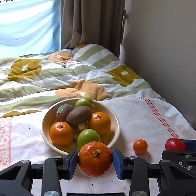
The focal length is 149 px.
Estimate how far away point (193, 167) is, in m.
0.115
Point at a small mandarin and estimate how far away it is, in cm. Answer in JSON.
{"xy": [140, 146], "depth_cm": 33.8}
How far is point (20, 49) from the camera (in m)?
1.252
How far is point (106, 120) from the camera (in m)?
0.355
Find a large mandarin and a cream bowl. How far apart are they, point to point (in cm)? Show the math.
Large mandarin: pixel (95, 159), depth ≈ 13.3 cm
Cream bowl: pixel (117, 128), depth ≈ 36.5 cm
Offset in the image plane ≈ 5.4 cm
Depth offset = 36.5 − 13.3 = 23.2 cm
Straight-line distance = √(offset in the image plane² + depth offset²) = √(5.4² + 23.2²) = 23.8 cm
